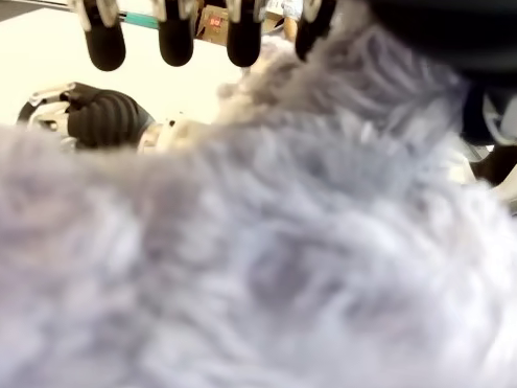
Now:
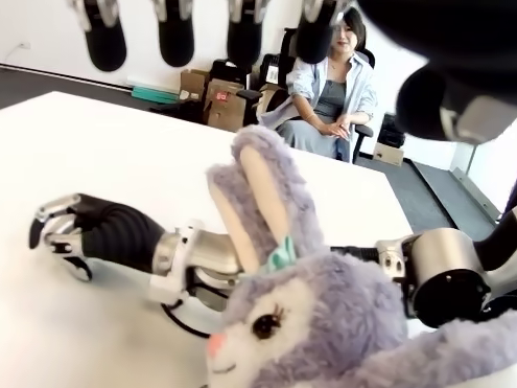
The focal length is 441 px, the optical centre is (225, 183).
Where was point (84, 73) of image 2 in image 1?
hidden
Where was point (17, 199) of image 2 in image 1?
[1, 104]
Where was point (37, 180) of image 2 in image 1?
[22, 86]
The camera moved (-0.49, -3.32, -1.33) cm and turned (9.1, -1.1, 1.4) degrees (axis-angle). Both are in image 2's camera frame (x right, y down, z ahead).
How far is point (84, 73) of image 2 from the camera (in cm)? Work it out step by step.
Match in image 1: hidden, so can't triangulate
Depth by eye ≈ 368.4 cm
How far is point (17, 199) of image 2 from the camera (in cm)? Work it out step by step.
Match in image 1: (1, 104)
Lens distortion: too large to triangulate
Depth by eye ≈ 49.0 cm
